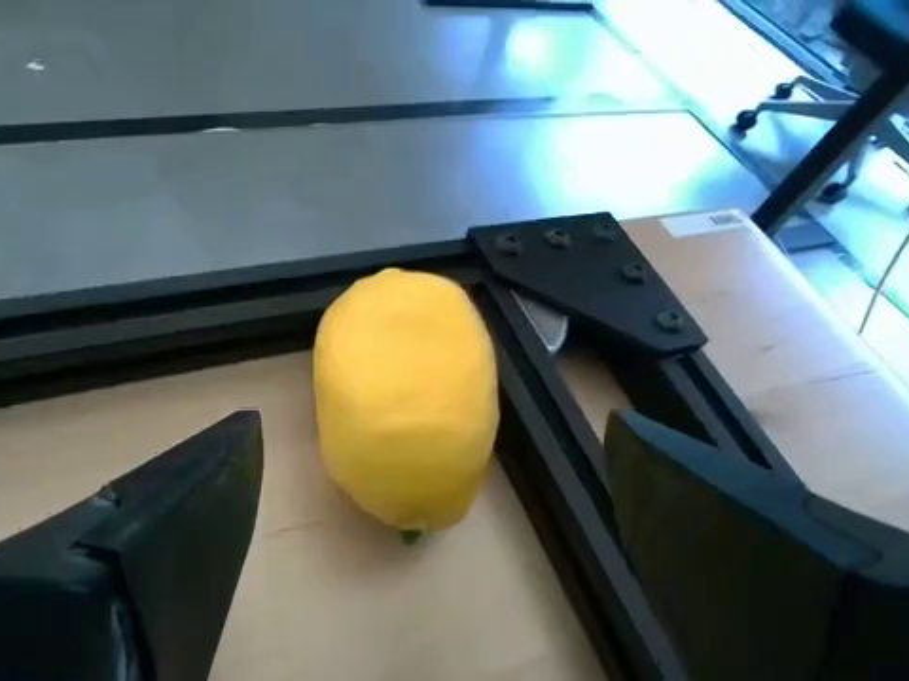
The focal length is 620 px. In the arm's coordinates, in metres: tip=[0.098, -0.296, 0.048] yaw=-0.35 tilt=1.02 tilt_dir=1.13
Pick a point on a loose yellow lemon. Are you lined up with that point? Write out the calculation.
Loose yellow lemon: at (408, 400)
Going straight down, the gripper lands at: (405, 527)
Error right in the picture ≈ -0.003 m
Error up in the picture ≈ 0.021 m
Picture right, in the arm's axes = (cos(yaw), sin(yaw)) = (cos(-0.35), sin(-0.35)) = (0.939, -0.343)
Picture up, in the arm's axes = (-sin(yaw), cos(yaw)) = (0.343, 0.939)
Move = error right × picture right + error up × picture up = -0.003 × (0.939, -0.343) + 0.021 × (0.343, 0.939) = (0.004, 0.021) m
Goal = tip + move = (0.098, -0.296) + (0.004, 0.021) = (0.102, -0.275) m
Length of the move = √(0.004² + 0.021²) = 0.021 m
Lined up (within 0.02 m)? 0.021 ≥ 0.02, so no
